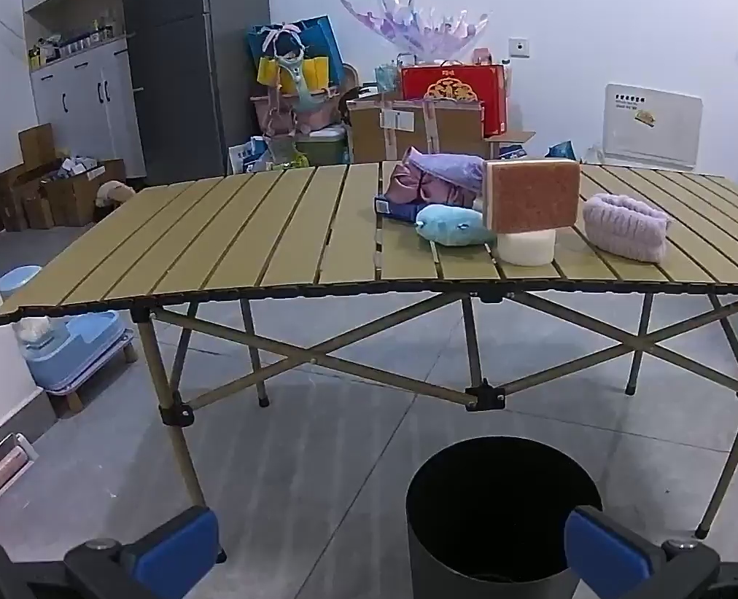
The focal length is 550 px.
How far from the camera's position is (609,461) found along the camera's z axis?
0.943m

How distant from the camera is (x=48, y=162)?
3.094 meters

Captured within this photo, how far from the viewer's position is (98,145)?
2999 mm

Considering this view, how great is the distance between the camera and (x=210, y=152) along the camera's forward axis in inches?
95.95

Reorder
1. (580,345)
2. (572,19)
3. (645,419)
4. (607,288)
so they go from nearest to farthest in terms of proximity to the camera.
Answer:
(607,288) < (645,419) < (580,345) < (572,19)

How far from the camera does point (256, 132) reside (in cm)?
257.2

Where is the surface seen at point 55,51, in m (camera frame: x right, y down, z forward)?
(-2.036, -1.697, 2.880)

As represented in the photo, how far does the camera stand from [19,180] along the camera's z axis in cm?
291.9

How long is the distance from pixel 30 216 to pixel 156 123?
1180mm

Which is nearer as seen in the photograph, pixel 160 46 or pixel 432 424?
pixel 432 424

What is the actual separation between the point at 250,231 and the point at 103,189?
2.310 metres

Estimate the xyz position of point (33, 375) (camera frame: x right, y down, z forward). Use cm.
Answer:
(-81.7, 15.6, 114.0)

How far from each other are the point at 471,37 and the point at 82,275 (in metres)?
2.108

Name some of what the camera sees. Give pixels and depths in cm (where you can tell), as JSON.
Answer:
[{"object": "folding table", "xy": [220, 241], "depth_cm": 67.3}, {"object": "blue plush", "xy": [453, 224], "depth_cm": 56.7}, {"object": "purple fuzzy band", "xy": [628, 228]}, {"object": "brown-faced sponge", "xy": [533, 194], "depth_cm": 52.5}, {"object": "fridge", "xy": [191, 36], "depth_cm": 219.6}, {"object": "white roll", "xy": [525, 247], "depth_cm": 53.3}]

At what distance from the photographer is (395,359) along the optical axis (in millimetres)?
1321

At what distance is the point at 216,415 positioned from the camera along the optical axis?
116.1cm

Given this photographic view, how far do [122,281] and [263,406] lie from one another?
64.6 centimetres

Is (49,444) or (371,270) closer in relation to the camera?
(371,270)
